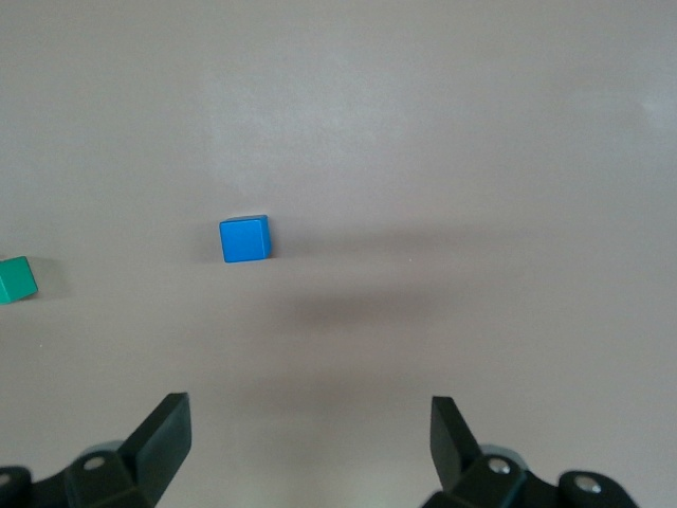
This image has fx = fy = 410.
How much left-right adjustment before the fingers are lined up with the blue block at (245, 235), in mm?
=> 98 millimeters left
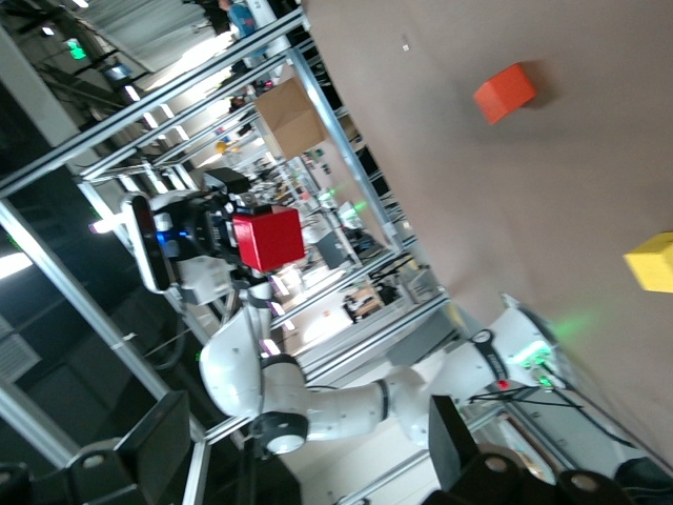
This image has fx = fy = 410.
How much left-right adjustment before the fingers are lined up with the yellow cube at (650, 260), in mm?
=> 348 millimeters right
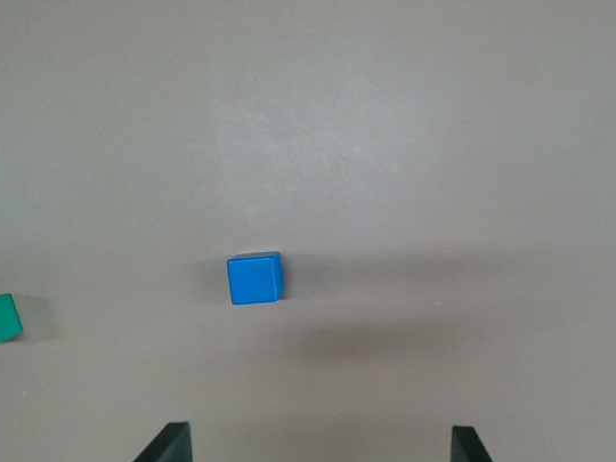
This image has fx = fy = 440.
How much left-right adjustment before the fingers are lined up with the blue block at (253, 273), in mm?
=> 93 millimeters left
